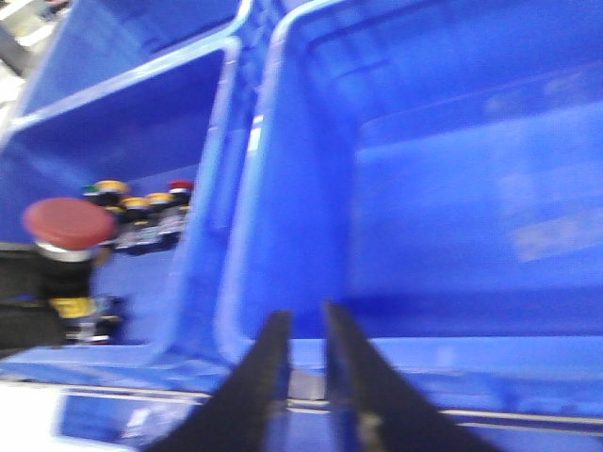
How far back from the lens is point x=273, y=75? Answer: Along the camera's viewing axis, point x=273, y=75 is 40.0cm out.
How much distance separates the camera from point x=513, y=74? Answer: Point x=513, y=74 lies at roughly 45.6cm from the camera.
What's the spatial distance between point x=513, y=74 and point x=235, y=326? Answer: Straight-line distance, point x=513, y=74 to point x=235, y=326: 36.1cm.
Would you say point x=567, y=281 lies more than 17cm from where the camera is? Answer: yes
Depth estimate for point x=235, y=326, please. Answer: The range from the camera to point x=235, y=326 is 29.8cm.
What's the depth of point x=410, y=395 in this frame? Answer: The range from the camera to point x=410, y=395 is 7.5cm.
